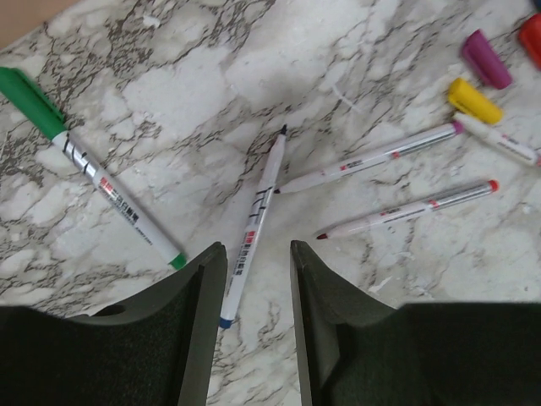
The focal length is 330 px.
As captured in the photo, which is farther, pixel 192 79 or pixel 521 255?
pixel 521 255

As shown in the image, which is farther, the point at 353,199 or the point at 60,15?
the point at 353,199

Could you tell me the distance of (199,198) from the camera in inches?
8.04

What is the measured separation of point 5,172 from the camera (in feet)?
0.597

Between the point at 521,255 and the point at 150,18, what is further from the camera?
the point at 521,255

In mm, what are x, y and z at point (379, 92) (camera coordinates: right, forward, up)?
(68, 212, 74)

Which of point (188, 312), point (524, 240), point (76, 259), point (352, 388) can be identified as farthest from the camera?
point (524, 240)

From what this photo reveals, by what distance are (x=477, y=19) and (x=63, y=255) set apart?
300 mm

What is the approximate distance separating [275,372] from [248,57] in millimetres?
212

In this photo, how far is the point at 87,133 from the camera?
18.6 cm

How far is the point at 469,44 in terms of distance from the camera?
0.687 feet

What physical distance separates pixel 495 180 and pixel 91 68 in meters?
0.275

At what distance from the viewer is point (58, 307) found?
0.662 feet

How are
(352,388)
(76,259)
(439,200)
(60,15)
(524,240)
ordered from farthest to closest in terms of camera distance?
(524,240), (439,200), (76,259), (60,15), (352,388)

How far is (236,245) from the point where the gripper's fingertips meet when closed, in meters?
0.068

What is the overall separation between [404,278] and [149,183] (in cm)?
18.8

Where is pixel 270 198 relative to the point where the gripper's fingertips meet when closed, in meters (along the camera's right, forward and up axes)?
(0.006, 0.055, 0.024)

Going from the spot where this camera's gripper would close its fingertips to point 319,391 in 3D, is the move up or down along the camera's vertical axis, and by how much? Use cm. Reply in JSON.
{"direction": "down", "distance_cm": 2.2}

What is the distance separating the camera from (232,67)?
19.3cm

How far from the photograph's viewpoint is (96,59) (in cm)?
17.9

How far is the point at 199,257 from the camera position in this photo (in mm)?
122

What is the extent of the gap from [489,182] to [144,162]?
0.235 meters

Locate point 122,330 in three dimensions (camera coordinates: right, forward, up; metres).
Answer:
(-0.021, 0.047, -0.017)

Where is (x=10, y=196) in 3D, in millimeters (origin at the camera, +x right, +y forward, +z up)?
(-148, 185, 6)

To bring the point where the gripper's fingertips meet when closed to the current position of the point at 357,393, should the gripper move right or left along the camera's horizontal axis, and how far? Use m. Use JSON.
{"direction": "right", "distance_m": 0.020}

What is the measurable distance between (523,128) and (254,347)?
0.813 feet

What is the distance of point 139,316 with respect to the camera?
6.7 centimetres
